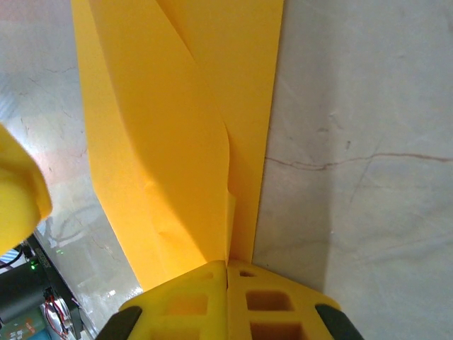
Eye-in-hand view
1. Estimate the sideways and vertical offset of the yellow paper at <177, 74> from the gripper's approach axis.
You'd move 15mm to the left and 62mm up.
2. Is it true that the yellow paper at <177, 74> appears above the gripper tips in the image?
Yes.
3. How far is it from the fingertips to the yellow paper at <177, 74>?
66mm in a straight line.
